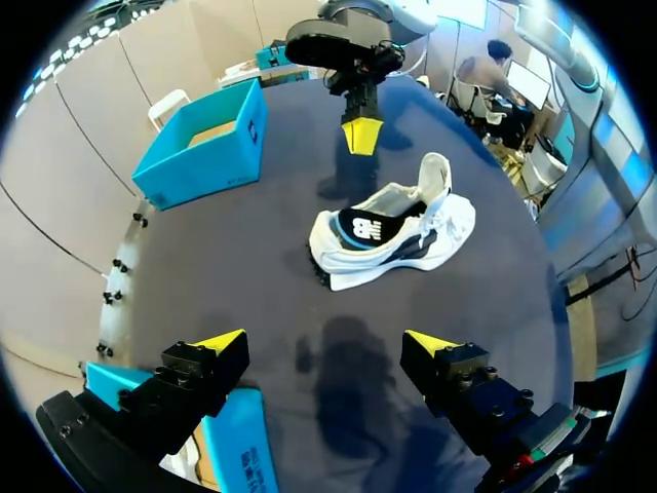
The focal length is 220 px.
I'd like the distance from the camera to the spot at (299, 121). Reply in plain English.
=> In this image, the depth of the spot at (299, 121) is roughly 21.8 inches.
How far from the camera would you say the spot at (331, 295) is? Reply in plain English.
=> From the viewpoint of this photo, the spot at (331, 295) is 12.7 inches away.
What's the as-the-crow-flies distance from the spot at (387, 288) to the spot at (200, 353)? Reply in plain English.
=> A straight line from the spot at (387, 288) to the spot at (200, 353) would be 11.5 inches long.
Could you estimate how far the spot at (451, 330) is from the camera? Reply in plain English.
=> The camera sees the spot at (451, 330) at a depth of 10.9 inches.
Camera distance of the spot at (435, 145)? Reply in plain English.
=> In camera coordinates, the spot at (435, 145) has a depth of 18.4 inches.
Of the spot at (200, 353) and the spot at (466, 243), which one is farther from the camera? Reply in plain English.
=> Comparing the spot at (200, 353) and the spot at (466, 243), the more distant object is the spot at (466, 243).
